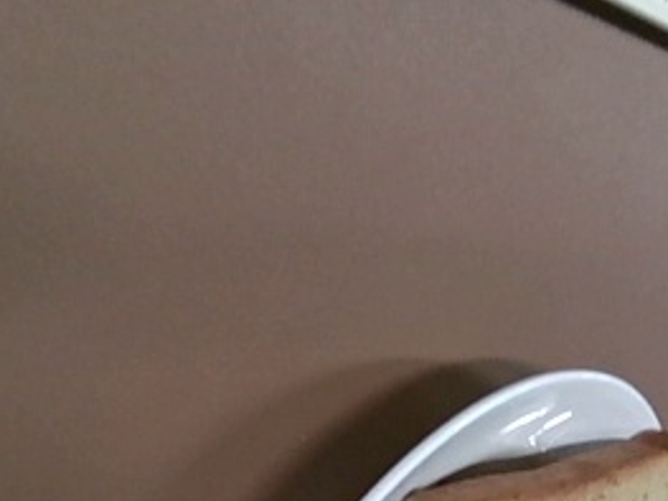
Give the depth of the spot at pixel (605,408) relative to the camera. Use a full sentence.
Answer:
Seen from the camera, the spot at pixel (605,408) lies at a depth of 11.2 inches.
By what amount is the spot at pixel (557,36) deeper than the spot at pixel (260,82)? Use a full sentence.
Answer:
The extra depth of the spot at pixel (557,36) over the spot at pixel (260,82) is 2.6 inches.
Tell me which of the spot at pixel (458,408) and the spot at pixel (138,209) sits nearer to the lens. Use a full sentence.
Answer:
Between the spot at pixel (458,408) and the spot at pixel (138,209), the lens is nearest to the spot at pixel (138,209).
